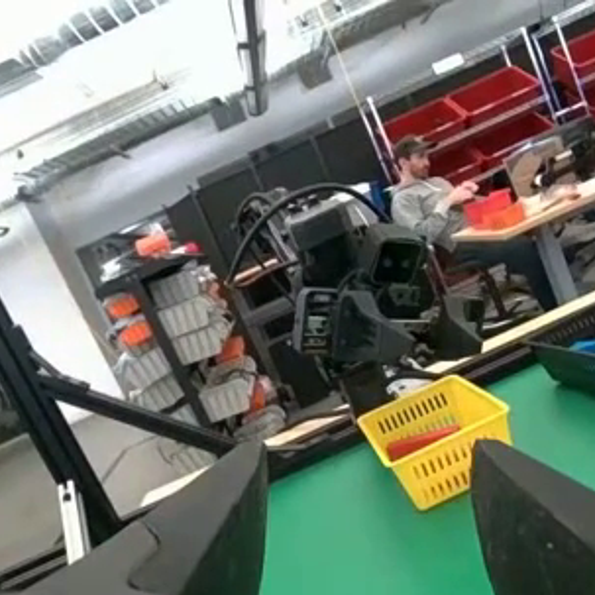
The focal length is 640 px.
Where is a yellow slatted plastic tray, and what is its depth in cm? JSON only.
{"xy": [448, 403], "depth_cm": 65.4}
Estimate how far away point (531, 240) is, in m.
2.77
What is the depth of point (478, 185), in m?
3.43
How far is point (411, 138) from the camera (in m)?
3.81
